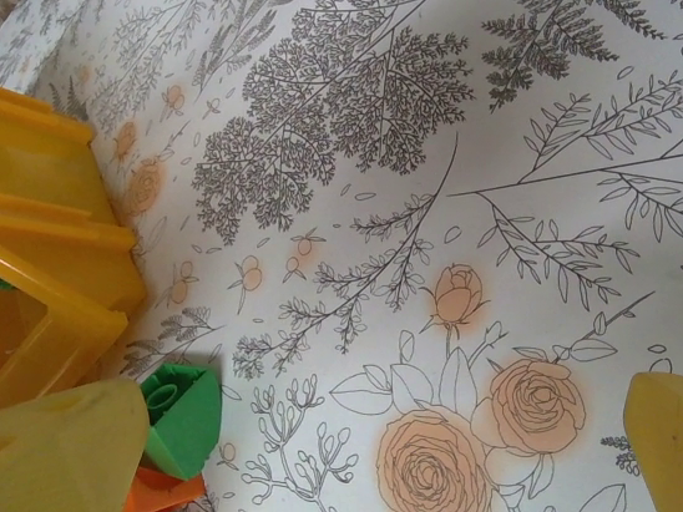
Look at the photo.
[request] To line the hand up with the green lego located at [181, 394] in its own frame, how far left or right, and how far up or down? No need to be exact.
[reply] 8 cm to the left; 8 cm down
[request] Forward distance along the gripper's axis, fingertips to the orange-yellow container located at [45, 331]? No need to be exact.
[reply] 10 cm
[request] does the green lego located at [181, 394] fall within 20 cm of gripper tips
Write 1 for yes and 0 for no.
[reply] 1
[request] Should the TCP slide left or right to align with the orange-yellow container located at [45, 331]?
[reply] left
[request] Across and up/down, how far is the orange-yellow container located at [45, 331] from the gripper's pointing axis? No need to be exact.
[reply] 14 cm to the left; 6 cm down
